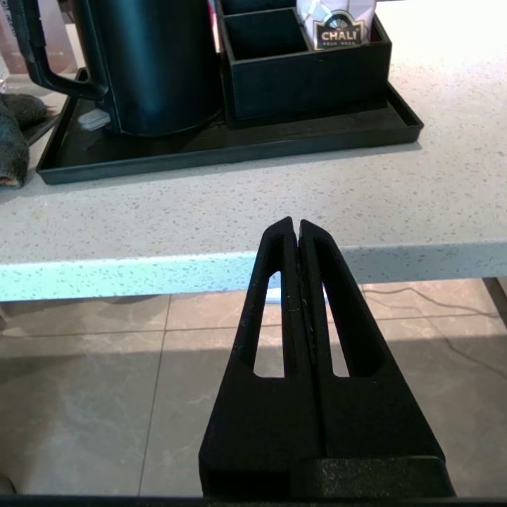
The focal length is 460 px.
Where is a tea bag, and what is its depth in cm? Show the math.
Pixel: (327, 22)
Endpoints: (303, 24), (371, 24)
Apparent size = 371 - 303 = 68 px
Real size: about 6.9 cm
Distance = focal length * real size / apparent size = 460 * 6.9 / 68 = 46.7 cm
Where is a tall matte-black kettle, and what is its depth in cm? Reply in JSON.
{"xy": [148, 48], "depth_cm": 41.5}
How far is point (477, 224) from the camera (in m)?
0.347
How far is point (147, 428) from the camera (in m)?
1.204
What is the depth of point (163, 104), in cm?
44.7
